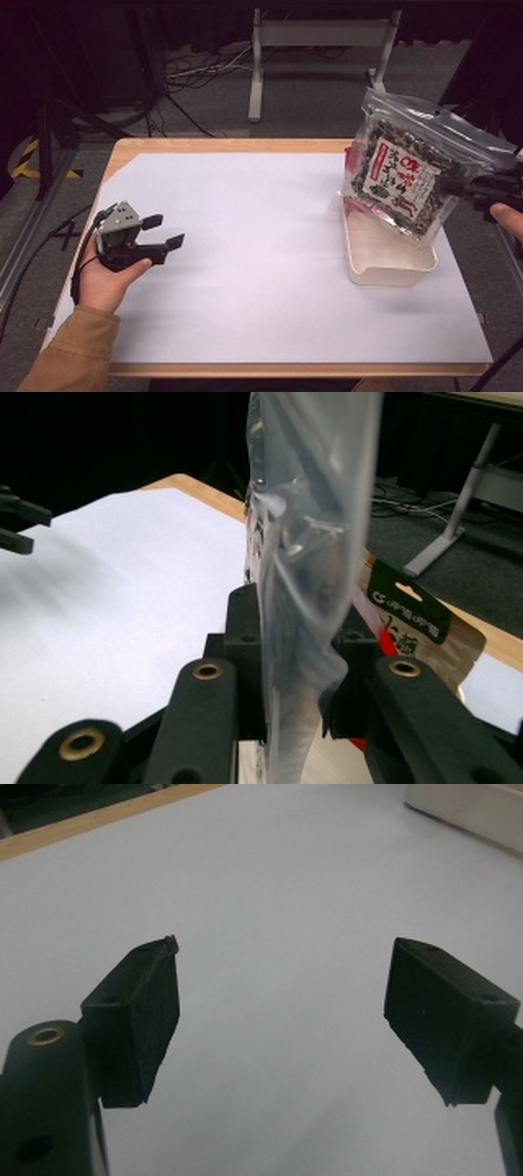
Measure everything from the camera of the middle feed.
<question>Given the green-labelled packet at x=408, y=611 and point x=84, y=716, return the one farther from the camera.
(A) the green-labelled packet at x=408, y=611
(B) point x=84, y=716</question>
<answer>B</answer>
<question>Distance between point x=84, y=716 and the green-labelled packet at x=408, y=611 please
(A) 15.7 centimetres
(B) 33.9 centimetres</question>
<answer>B</answer>
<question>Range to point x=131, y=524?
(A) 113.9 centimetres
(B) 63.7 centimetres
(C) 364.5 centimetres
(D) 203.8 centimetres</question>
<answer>B</answer>
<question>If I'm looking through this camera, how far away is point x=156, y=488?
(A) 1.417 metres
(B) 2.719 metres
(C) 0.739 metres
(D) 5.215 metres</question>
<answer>C</answer>
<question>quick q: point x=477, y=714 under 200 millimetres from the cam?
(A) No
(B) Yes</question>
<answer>A</answer>
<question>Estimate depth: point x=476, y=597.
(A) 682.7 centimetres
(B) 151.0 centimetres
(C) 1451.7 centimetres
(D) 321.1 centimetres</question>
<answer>B</answer>
